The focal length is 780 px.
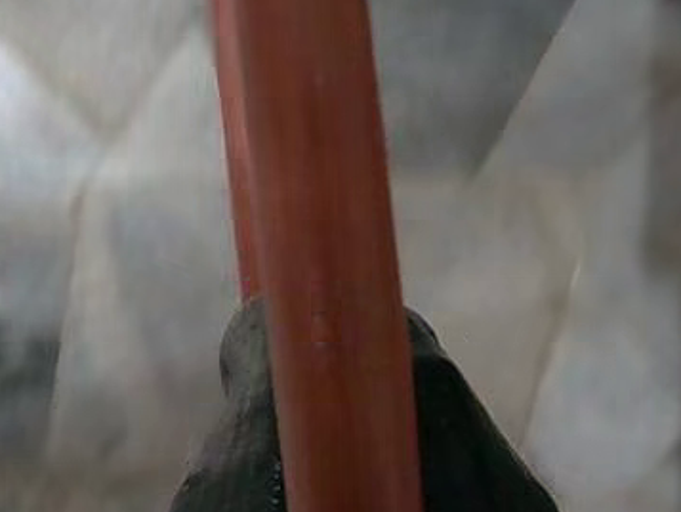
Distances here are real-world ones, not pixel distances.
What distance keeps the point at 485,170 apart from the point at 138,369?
395 millimetres

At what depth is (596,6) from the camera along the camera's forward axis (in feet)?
2.96

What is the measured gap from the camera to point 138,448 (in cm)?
63.5

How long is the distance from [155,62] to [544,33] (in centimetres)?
42.2

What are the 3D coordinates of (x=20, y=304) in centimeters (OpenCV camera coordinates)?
(-27.9, 4.2, 63.9)

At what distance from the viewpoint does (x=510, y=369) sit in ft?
2.44

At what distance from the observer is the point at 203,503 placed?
0.06m

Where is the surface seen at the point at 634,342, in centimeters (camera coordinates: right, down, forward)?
(29.5, 9.0, 81.4)

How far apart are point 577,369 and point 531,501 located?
0.75m

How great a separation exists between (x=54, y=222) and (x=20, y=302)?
0.08 meters

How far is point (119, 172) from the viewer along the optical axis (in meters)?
0.69

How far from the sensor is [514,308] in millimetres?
764

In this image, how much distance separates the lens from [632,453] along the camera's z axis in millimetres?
784

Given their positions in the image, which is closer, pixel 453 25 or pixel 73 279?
pixel 73 279

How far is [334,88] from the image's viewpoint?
60 millimetres

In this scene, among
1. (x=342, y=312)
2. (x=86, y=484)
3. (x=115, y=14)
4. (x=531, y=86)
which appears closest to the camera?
(x=342, y=312)

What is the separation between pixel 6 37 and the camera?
0.69m

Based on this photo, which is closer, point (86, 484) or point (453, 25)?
point (86, 484)

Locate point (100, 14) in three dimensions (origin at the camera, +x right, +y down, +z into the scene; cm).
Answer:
(-22.9, -22.9, 72.1)

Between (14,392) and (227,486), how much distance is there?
2.046 ft

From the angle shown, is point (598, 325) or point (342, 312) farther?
point (598, 325)

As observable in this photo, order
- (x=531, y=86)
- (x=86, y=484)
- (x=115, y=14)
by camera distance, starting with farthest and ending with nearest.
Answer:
(x=531, y=86)
(x=115, y=14)
(x=86, y=484)

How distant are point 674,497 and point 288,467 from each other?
841 mm
